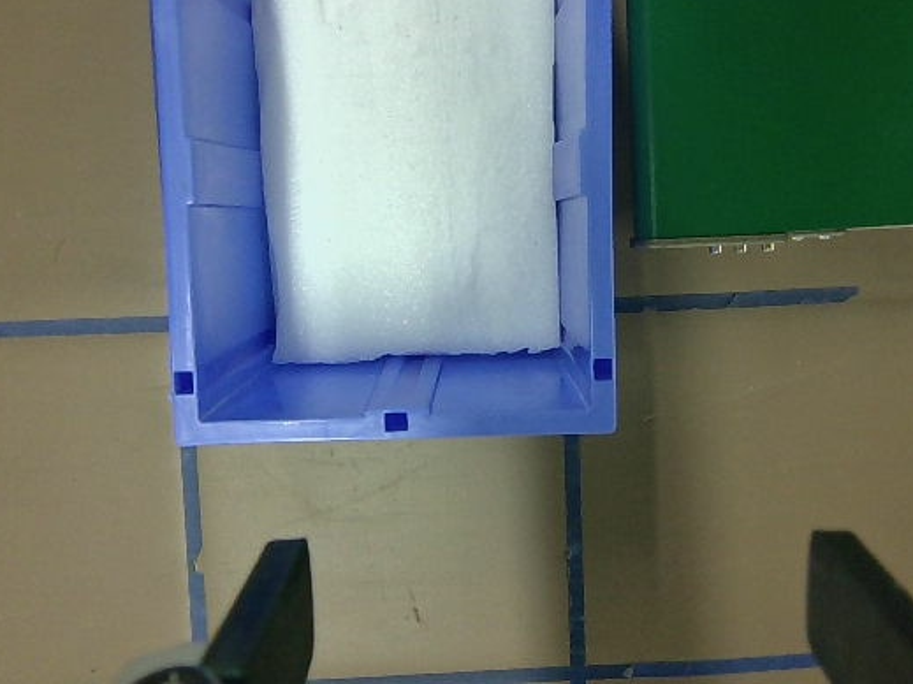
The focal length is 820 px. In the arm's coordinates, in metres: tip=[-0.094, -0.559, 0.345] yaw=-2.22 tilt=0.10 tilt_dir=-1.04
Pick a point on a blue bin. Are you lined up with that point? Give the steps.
Blue bin: pixel (233, 398)
Where the gripper would land: (496, 351)
Gap right in the image ≈ -0.134 m
Gap up in the image ≈ -0.012 m
Image right, in the arm's axes = (cos(yaw), sin(yaw)) = (cos(-2.22), sin(-2.22)) = (-0.605, -0.797)
Image up, in the arm's axes = (-sin(yaw), cos(yaw)) = (0.797, -0.605)
Move = gap right × image right + gap up × image up = -0.134 × (-0.605, -0.797) + (-0.012) × (0.797, -0.605) = (0.072, 0.114) m
Target = tip + move = (-0.094, -0.559) + (0.072, 0.114) = (-0.022, -0.445) m
Distance to move = √(0.072² + 0.114²) = 0.135 m
Lined up (within 0.02 m)? 0.135 ≥ 0.02, so no
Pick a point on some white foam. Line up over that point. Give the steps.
White foam: pixel (401, 16)
Where the gripper would land: (496, 351)
Gap right in the image ≈ -0.051 m
Gap up in the image ≈ 0.193 m
Image right, in the arm's axes = (cos(yaw), sin(yaw)) = (cos(-2.22), sin(-2.22)) = (-0.605, -0.797)
Image up, in the arm's axes = (-sin(yaw), cos(yaw)) = (0.797, -0.605)
Move = gap right × image right + gap up × image up = -0.051 × (-0.605, -0.797) + 0.193 × (0.797, -0.605) = (0.185, -0.076) m
Target = tip + move = (-0.094, -0.559) + (0.185, -0.076) = (0.091, -0.635) m
Distance to move = √(0.185² + (-0.076)²) = 0.200 m
Lined up to begin with (within 0.02 m)? 0.200 ≥ 0.02, so no
